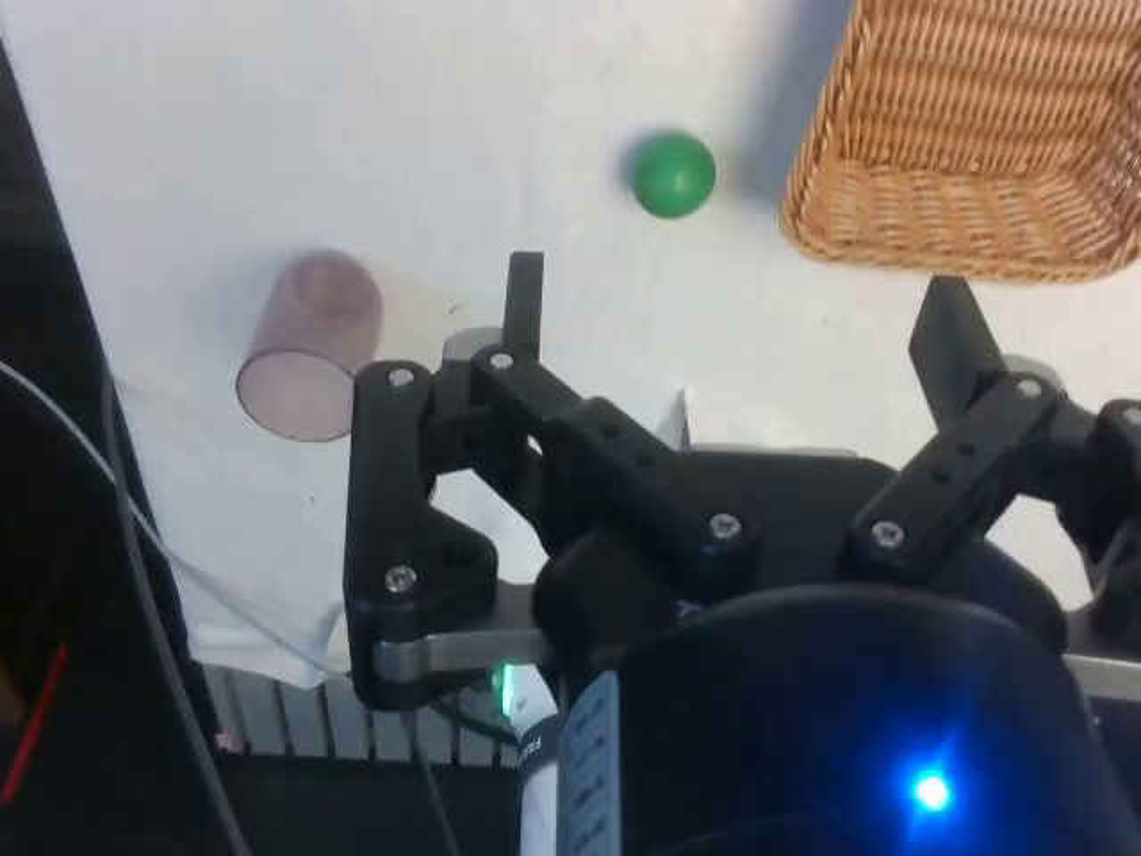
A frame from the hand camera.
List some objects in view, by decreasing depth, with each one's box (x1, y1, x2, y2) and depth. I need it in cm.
1. purple translucent cup: [235, 251, 383, 442]; 58.0 cm
2. wicker basket: [781, 0, 1141, 282]; 56.3 cm
3. green ball: [633, 132, 717, 219]; 55.2 cm

